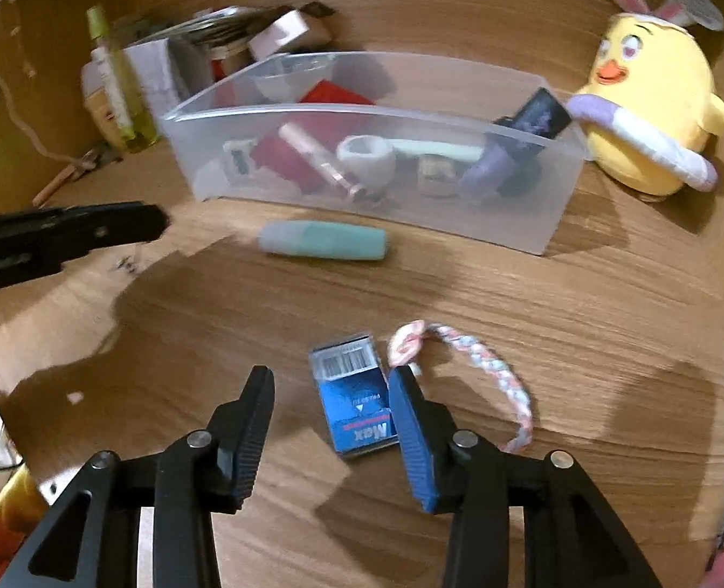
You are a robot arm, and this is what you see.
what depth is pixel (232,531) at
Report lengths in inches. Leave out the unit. 3.9
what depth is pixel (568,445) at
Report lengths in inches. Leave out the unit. 4.5
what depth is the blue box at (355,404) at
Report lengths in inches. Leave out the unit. 4.9
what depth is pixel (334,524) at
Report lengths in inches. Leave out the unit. 4.0
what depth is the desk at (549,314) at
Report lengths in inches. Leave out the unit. 6.1
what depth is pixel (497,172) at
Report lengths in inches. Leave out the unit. 5.9
